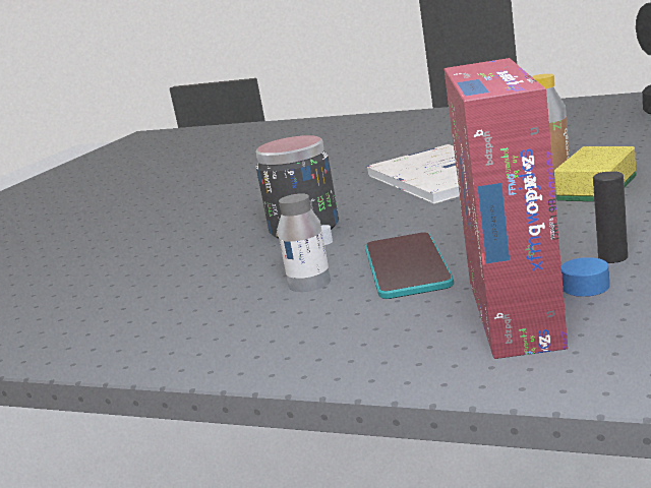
* **range to the bottle at [302, 245]:** 84.9 cm
* **larger camera distance the sponge at [589, 164] or the box at [508, 205]:** The sponge
* **depth reading for the cylinder at [610, 217]:** 78.8 cm
* **depth reading for the spot at pixel [267, 242]:** 103.2 cm
* **depth at the spot at pixel [349, 446]:** 220.1 cm
* **farther target (the spot at pixel [512, 291], the spot at pixel [612, 229]):** The spot at pixel [612, 229]
* **the spot at pixel [365, 384] depth (from camera):** 66.7 cm
